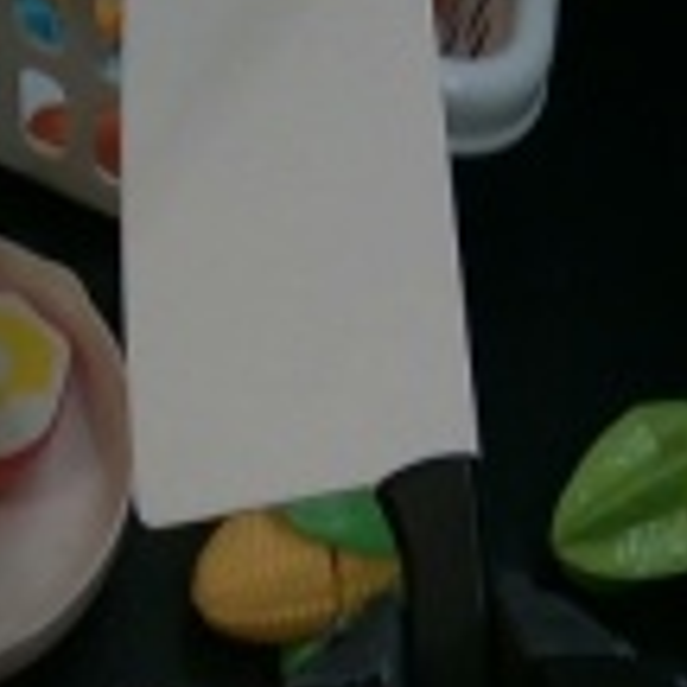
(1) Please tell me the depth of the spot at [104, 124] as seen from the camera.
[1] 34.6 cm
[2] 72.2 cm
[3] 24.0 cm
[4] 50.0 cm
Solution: 1
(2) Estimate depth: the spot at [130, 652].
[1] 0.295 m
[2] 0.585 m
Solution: 1
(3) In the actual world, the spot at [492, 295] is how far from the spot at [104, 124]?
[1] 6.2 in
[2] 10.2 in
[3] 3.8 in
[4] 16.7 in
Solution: 1
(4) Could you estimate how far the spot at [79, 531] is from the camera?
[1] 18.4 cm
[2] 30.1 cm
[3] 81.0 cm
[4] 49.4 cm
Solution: 2
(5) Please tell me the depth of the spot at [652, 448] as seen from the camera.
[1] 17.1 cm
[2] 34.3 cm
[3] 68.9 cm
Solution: 2
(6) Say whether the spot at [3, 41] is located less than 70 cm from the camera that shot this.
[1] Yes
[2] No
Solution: 1
